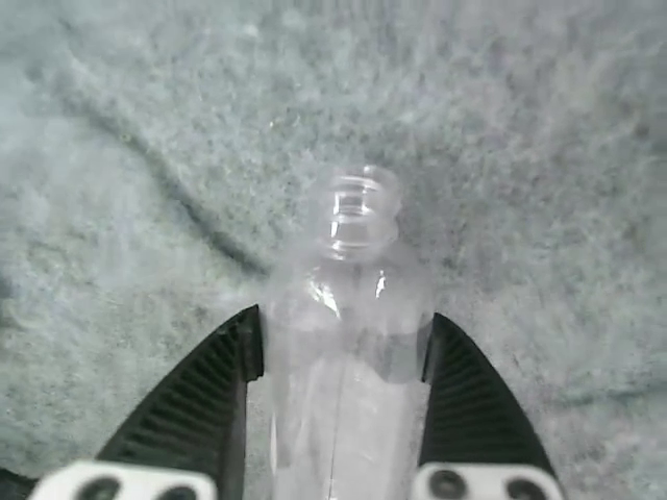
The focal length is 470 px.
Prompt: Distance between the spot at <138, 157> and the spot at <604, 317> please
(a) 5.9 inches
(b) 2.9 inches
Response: a

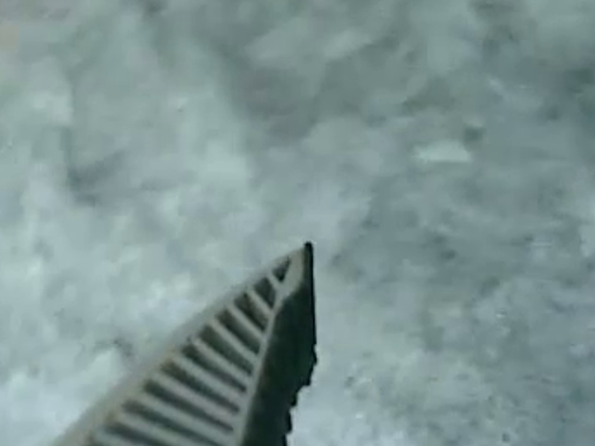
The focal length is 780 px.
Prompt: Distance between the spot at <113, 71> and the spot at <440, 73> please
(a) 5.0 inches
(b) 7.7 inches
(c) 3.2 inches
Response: c

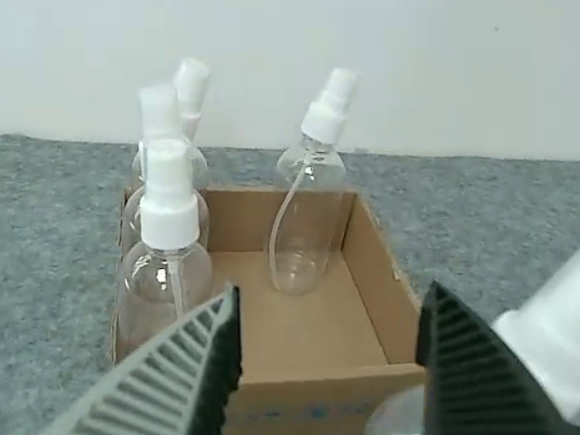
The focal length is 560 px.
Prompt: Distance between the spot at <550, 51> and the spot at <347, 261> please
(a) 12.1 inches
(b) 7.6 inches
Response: a

